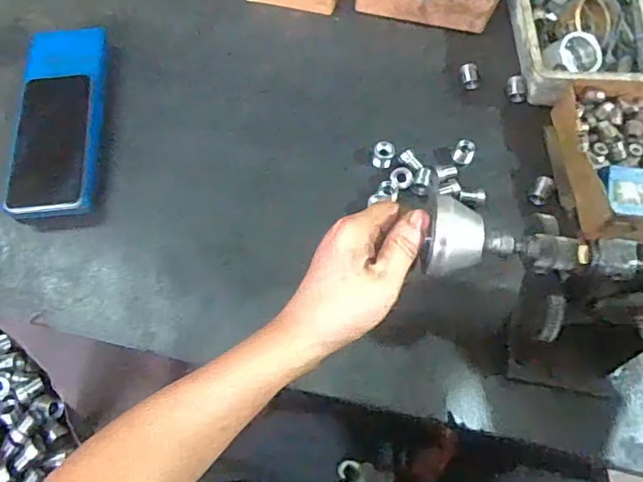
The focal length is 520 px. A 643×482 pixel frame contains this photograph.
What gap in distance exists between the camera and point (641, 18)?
0.640 m

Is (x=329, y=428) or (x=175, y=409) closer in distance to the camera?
(x=175, y=409)

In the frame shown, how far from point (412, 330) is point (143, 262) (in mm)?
263

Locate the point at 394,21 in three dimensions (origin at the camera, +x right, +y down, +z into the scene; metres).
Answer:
(0.090, -0.280, 0.655)

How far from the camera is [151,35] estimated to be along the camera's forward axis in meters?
0.634

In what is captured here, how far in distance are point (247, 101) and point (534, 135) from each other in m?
0.318

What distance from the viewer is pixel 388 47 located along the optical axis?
0.635 m

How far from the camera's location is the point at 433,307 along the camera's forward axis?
50.1 cm

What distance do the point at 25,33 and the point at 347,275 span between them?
1.884 ft

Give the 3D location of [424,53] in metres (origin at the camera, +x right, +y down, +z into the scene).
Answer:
(0.123, -0.231, 0.638)

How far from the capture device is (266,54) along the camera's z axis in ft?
2.038

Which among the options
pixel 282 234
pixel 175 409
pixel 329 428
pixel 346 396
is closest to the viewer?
pixel 175 409

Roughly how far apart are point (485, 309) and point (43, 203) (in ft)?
1.393

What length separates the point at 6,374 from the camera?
0.477 m

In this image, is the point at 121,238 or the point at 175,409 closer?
the point at 175,409

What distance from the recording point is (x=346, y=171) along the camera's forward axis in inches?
22.00

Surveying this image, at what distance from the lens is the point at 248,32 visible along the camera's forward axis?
64.8 cm

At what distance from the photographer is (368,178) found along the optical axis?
55.6 cm

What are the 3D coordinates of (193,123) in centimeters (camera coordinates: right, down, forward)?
(-14.7, -13.4, 56.6)

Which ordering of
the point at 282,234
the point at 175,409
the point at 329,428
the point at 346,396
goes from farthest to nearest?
the point at 329,428, the point at 282,234, the point at 346,396, the point at 175,409

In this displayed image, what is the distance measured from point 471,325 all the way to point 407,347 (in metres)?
0.059

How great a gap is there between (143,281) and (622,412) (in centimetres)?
42.8

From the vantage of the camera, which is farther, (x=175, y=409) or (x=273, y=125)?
(x=273, y=125)
